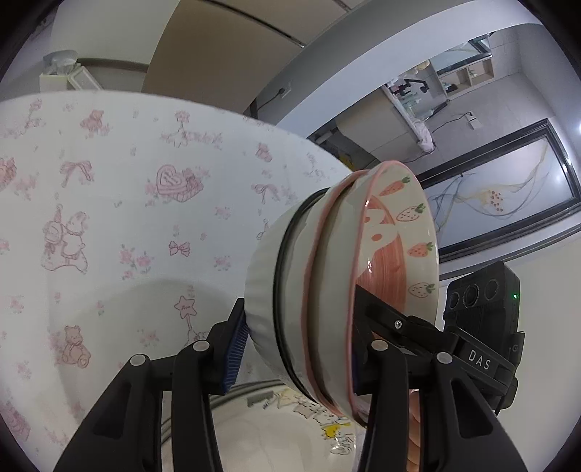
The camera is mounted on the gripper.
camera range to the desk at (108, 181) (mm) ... 131
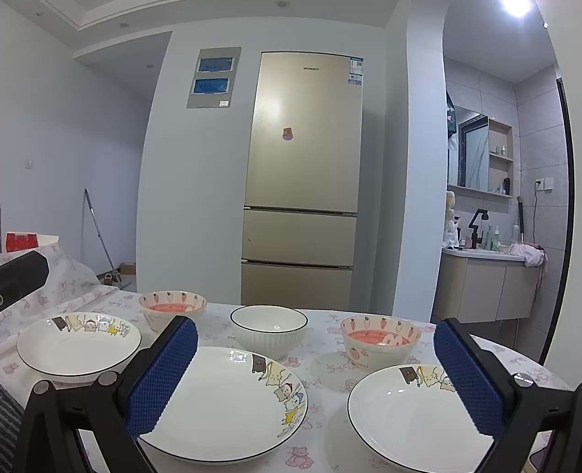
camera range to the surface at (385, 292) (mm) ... 1497
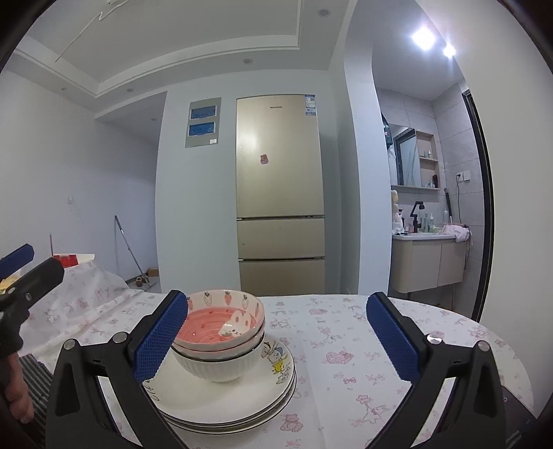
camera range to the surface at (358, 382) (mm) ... 229
